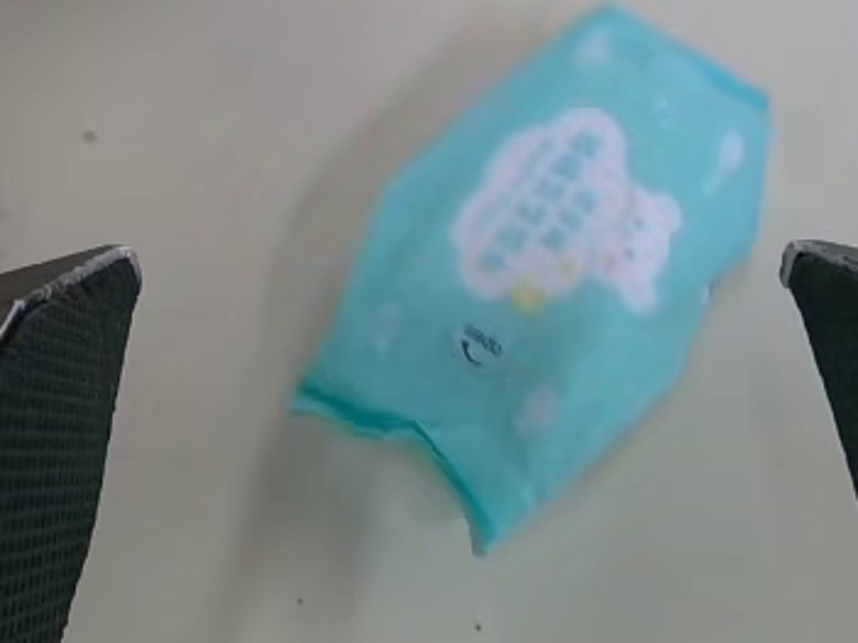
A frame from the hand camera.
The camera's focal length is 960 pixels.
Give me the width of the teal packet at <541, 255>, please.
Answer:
About 2.2 inches
